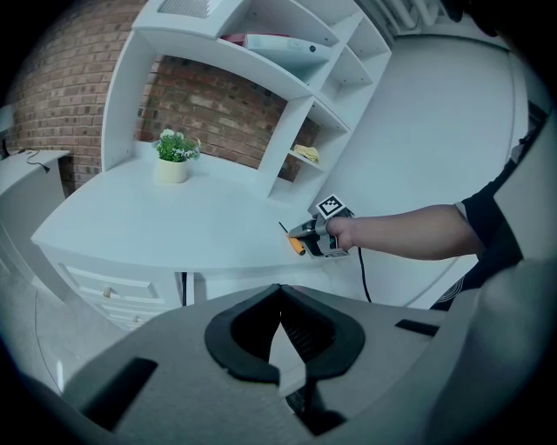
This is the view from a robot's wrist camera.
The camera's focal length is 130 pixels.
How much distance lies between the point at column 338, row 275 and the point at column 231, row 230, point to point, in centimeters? ~48.0 centimeters
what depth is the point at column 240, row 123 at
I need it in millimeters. ~621 millimeters
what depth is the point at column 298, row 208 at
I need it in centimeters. ~74.8 centimeters
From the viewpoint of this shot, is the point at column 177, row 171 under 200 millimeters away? no
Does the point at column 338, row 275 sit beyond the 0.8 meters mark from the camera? no
